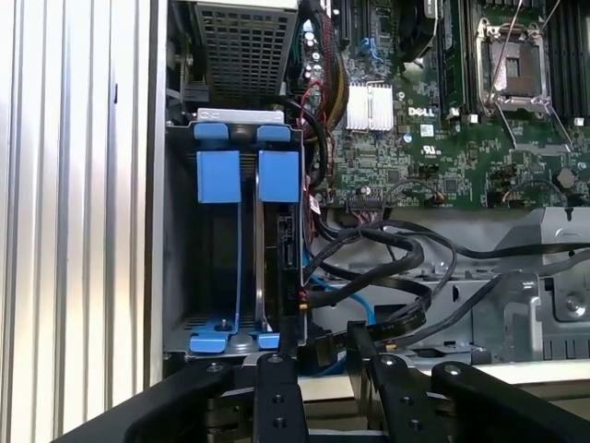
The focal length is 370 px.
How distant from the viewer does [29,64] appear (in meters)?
0.32

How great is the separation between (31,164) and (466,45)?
1.344ft

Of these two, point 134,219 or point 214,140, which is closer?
point 214,140

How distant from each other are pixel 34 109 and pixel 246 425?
0.34 m

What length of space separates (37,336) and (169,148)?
9.13 inches

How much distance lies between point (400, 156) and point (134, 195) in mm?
245

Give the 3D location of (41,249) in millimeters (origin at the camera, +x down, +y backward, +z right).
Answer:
(20, -304, -213)

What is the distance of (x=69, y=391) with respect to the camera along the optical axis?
29.8 cm

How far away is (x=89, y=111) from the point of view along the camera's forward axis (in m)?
0.32

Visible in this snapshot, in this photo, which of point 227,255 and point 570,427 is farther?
point 227,255

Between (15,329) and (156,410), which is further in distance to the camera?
(15,329)

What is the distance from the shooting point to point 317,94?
332 mm

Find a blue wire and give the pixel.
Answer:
(357, 297)

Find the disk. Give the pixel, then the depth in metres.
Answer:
(281, 268), 0.187 metres

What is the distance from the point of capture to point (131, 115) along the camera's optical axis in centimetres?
32.8

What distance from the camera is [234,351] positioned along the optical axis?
0.18 metres

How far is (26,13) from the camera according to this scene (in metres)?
0.32

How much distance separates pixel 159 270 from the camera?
0.16m

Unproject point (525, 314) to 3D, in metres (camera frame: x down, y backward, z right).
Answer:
(0.049, -0.202, 0.129)
